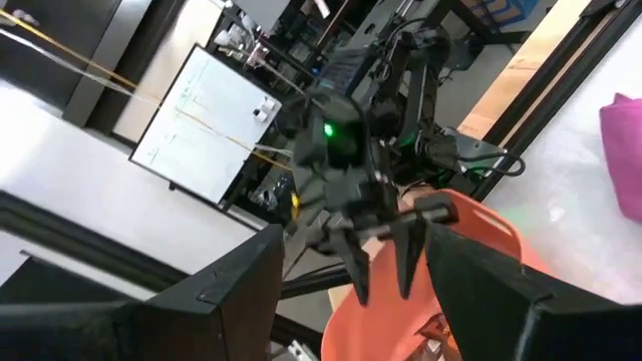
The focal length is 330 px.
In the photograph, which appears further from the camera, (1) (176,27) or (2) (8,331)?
(1) (176,27)

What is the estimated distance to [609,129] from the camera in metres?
0.349

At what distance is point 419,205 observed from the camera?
324 mm

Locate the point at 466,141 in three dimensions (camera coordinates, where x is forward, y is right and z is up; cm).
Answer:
(57.1, 24.6, 6.9)

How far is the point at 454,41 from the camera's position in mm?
2524

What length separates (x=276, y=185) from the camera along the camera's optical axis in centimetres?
334.7

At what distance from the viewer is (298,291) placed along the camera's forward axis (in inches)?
20.27

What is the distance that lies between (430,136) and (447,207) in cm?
18.2

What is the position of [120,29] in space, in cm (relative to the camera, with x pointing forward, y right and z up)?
(276.2, -177.0, 130.0)

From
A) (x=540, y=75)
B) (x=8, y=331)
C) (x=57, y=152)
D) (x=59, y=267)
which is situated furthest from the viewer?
(x=57, y=152)

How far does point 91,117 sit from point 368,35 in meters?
2.978

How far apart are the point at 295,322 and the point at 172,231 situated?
297.4 cm

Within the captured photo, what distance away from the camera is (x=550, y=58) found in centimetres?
52.1

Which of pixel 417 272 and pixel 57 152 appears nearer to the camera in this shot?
pixel 417 272

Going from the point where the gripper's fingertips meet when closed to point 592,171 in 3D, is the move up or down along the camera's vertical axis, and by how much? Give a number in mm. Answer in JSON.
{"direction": "up", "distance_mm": 29}

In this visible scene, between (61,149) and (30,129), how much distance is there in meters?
0.268

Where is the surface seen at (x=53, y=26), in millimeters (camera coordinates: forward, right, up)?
(2673, -2270, 1282)

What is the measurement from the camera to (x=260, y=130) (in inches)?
118.15

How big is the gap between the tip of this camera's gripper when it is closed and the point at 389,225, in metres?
0.217

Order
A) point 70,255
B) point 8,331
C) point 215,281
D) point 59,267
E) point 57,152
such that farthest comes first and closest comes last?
point 57,152, point 59,267, point 70,255, point 215,281, point 8,331

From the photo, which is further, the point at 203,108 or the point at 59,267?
the point at 203,108

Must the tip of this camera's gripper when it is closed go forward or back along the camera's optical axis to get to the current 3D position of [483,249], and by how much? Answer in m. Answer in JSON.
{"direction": "back", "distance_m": 0.026}

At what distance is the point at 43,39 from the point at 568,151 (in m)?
3.678

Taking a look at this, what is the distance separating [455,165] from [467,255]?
0.457 m

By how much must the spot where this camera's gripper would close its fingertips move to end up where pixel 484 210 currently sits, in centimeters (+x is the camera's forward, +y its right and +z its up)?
(23.2, 15.4, -1.2)

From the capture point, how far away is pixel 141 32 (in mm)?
2834

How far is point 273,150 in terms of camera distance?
299.6 centimetres
